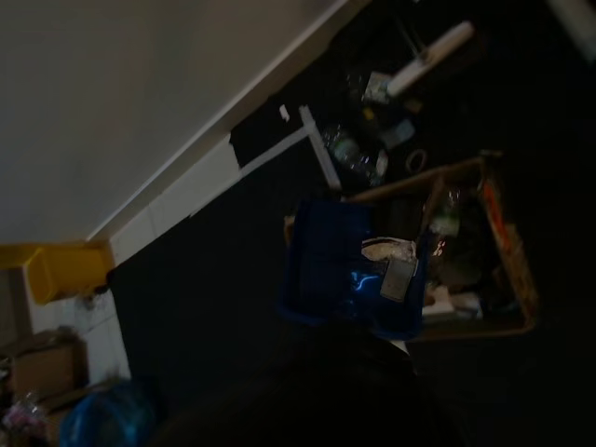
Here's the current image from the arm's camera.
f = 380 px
Checking: how far is the surface at 365,357 from my camera right now? Reply in plain English. -> About 18.7 cm from the camera.
Checking: how far is the surface at 174,165 from my camera right now? Reply in plain English. -> About 155.4 cm from the camera.
Checking: how far is the surface at 236,275 from my camera right now? Reply in plain English. -> About 140.5 cm from the camera.
Checking: how far is the surface at 152,254 from my camera right now? Reply in plain English. -> About 177.2 cm from the camera.
Checking: how far is the surface at 369,258 from my camera right now? Reply in plain English. -> About 75.5 cm from the camera.
Checking: how far is the surface at 321,166 from my camera right now? Reply in plain English. -> About 106.4 cm from the camera.
I want to know how far the surface at 532,285 is from the camera. Reply in plain English. -> I'd say 71.0 cm.
